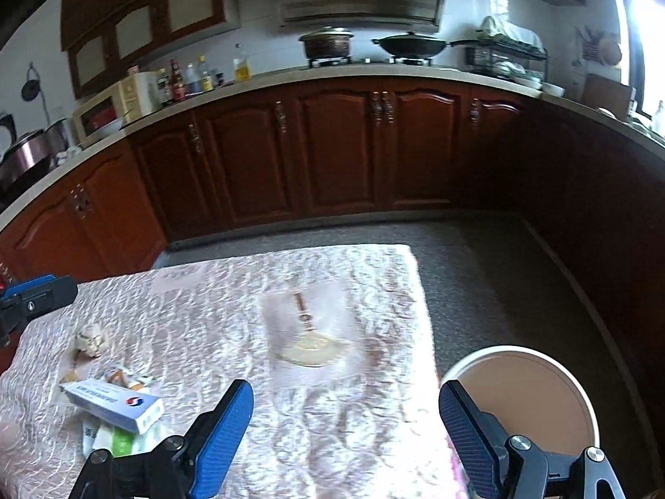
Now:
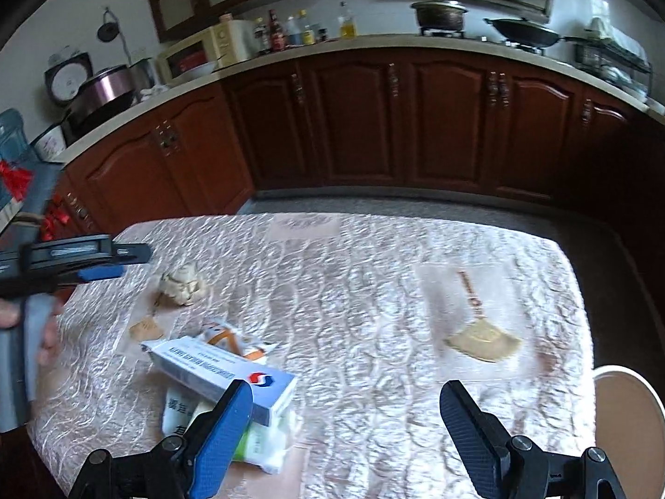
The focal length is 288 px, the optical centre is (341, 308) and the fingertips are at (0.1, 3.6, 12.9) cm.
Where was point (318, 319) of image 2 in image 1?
[184, 353]
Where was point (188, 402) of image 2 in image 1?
[95, 427]
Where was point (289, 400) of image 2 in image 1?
[157, 416]
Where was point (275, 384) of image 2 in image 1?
[143, 403]
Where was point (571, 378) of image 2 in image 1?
[398, 369]
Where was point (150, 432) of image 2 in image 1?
[79, 460]
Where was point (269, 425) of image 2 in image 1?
[142, 435]
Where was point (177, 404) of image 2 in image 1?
[91, 432]
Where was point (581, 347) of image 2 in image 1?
[413, 337]
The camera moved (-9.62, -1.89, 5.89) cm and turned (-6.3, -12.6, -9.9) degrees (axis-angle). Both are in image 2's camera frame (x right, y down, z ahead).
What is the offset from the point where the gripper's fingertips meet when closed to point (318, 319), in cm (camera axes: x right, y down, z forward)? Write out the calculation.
Same point in image 1: (184, 353)
Lens distortion: too large to triangulate
Depth: about 27.3 cm
Right of the camera = (x - centre x) * depth / focal length = (318 - 341) * 27.3 / 288 = -2.2 cm
Down from the camera = (y - centre y) * depth / focal length = (319 - 308) * 27.3 / 288 = 1.0 cm
From the fingertips = (right, down, depth) - fingertips = (-2.2, 1.0, 27.3) - (0.1, 3.6, 12.9) = (-2.3, -2.6, 14.4) cm
Between the fingers? no
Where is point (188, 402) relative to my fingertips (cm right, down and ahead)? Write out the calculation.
Same point in image 1: (95, 427)
Lens distortion: too large to triangulate
Depth: about 21.2 cm
Right of the camera: about -13.0 cm
Down from the camera: about 8.0 cm
From the fingertips = (right, down, depth) - fingertips = (-13.0, 8.0, 21.2) - (0.1, 3.6, 12.9) = (-13.1, 4.4, 8.3) cm
Between the fingers? no
